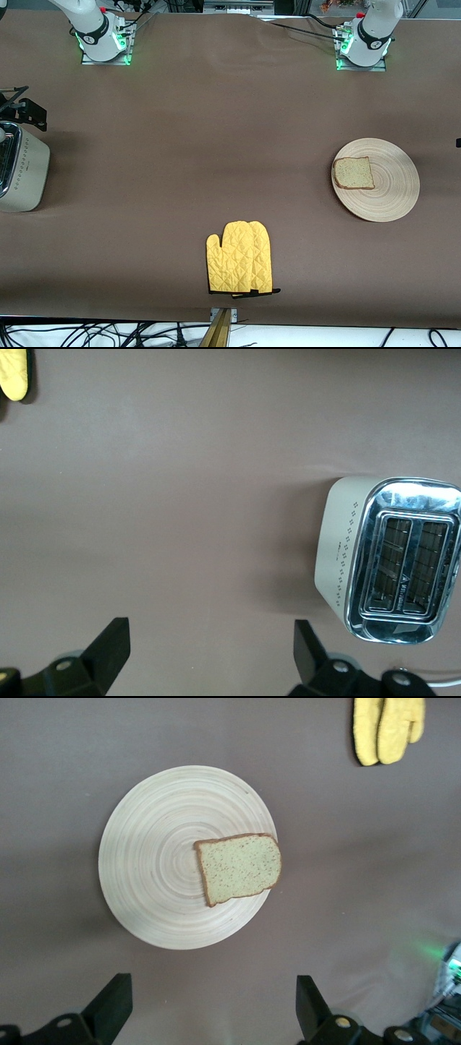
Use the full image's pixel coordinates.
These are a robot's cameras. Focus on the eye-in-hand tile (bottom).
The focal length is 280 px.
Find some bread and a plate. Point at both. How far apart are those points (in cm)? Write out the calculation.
Bread: pixel (239, 869), depth ~ 48.0 cm
Plate: pixel (155, 864), depth ~ 44.2 cm
Difference in the image plane ~ 13.3 cm
Depth difference = 48.0 - 44.2 = 3.8 cm
Straight-line distance = sqrt(difference in the image plane**2 + depth difference**2) = sqrt(13.3**2 + 3.8**2) = 13.8 cm
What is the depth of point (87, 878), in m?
0.414
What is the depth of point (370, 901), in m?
0.725
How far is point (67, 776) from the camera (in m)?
0.370
